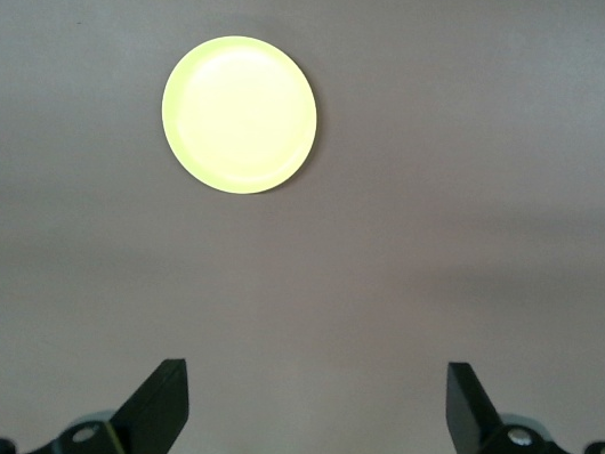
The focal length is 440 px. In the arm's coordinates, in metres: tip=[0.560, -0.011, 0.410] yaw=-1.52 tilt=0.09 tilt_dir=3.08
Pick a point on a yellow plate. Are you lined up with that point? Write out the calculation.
Yellow plate: pixel (240, 114)
Spot straight below the gripper: (342, 195)
Error right in the image ≈ -0.123 m
Error up in the image ≈ 0.102 m
Image right, in the arm's axes = (cos(yaw), sin(yaw)) = (cos(-1.52), sin(-1.52)) = (0.051, -0.999)
Image up, in the arm's axes = (-sin(yaw), cos(yaw)) = (0.999, 0.051)
Move = error right * image right + error up * image up = -0.123 * (0.051, -0.999) + 0.102 * (0.999, 0.051) = (0.096, 0.128) m
Target = tip + move = (0.560, -0.011) + (0.096, 0.128) = (0.656, 0.117) m
Distance to move = sqrt(0.096^2 + 0.128^2) = 0.160 m
Lined up (within 0.02 m)? 0.160 >= 0.02, so no
